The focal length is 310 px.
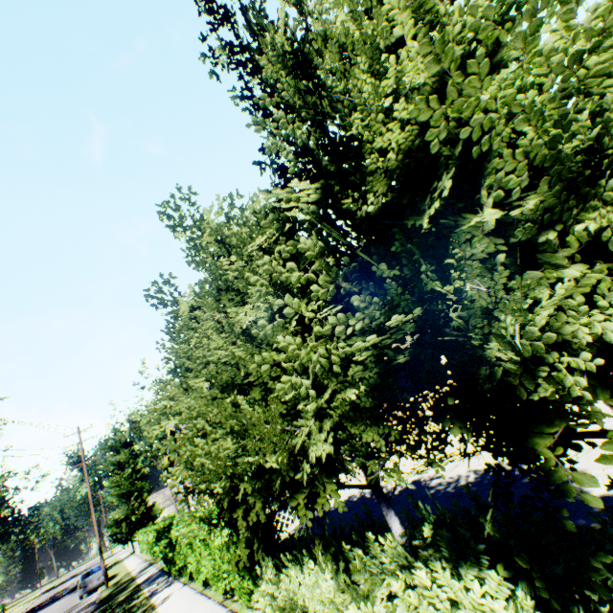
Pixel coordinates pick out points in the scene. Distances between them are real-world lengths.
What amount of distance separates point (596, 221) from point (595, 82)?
2.00ft

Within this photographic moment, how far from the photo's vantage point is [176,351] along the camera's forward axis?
152 inches

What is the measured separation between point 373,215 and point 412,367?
20868mm

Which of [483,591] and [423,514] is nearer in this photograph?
[483,591]

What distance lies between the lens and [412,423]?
2.45m

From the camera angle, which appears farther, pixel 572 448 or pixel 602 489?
pixel 602 489

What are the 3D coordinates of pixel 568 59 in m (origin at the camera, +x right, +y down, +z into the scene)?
(1.14, -1.08, 1.34)

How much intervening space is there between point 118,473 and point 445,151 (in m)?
55.1

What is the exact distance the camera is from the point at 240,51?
10.8ft

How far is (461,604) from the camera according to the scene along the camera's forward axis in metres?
2.82

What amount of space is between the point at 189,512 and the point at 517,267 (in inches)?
298

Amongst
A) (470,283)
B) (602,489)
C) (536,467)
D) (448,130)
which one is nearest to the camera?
(470,283)

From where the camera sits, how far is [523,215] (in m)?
1.82

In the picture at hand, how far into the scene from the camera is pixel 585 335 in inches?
61.5

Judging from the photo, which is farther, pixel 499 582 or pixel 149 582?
pixel 149 582

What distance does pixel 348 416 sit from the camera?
2410 millimetres

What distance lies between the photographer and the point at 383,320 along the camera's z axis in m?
1.84

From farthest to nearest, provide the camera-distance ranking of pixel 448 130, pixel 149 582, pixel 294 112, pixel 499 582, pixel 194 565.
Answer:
pixel 149 582
pixel 194 565
pixel 294 112
pixel 499 582
pixel 448 130

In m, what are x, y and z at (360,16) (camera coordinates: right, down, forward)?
(0.30, -1.58, 1.67)

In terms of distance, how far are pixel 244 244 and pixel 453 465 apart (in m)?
10.1

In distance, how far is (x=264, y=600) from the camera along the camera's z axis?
6258mm

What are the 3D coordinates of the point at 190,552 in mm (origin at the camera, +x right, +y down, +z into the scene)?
(-4242, 8955, 11172)

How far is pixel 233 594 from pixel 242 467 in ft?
23.3
